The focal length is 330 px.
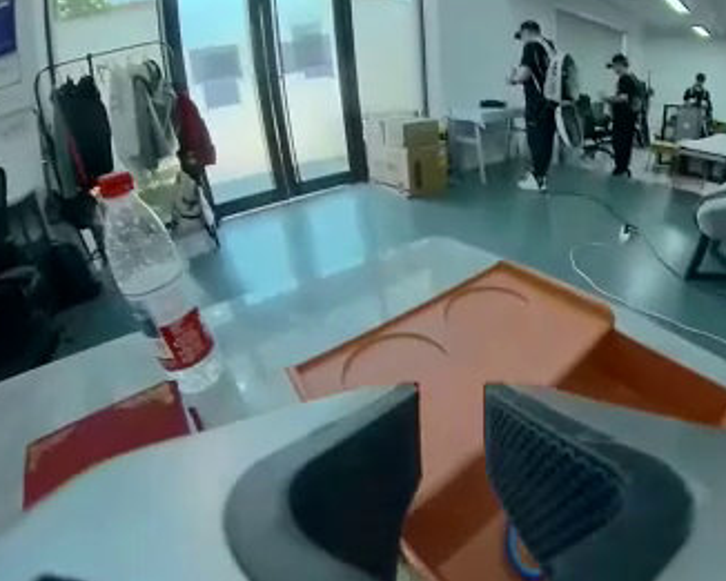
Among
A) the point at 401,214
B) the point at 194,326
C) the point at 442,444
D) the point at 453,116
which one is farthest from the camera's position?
the point at 453,116

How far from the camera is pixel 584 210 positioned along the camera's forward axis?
7.330ft

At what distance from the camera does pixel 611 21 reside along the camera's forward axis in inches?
143.76

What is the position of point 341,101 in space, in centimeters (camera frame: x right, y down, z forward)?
(-27.6, -181.8, 299.5)

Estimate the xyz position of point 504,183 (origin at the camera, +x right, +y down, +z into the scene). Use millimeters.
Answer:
(1381, -1046, 3000)

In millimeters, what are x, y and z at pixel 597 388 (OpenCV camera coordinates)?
(202, 97, 254)

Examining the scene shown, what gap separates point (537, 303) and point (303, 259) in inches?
79.39

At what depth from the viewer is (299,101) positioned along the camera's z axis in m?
2.832

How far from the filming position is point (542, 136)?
2.444 meters

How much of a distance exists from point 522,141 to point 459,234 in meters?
2.599

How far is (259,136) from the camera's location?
111.61 inches

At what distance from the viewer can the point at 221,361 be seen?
1.251ft

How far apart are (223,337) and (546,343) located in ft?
1.237

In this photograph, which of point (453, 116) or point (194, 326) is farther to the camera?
point (453, 116)

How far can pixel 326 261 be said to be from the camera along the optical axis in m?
2.160

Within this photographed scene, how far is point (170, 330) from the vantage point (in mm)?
320

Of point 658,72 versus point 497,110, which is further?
point 658,72

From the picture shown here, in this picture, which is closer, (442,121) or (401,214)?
(401,214)

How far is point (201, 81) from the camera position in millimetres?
2410

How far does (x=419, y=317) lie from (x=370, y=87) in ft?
11.351

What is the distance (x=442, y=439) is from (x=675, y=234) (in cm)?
256.8

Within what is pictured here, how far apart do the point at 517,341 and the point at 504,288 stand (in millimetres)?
77

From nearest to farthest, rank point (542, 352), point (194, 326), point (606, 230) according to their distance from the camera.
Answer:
point (542, 352)
point (194, 326)
point (606, 230)
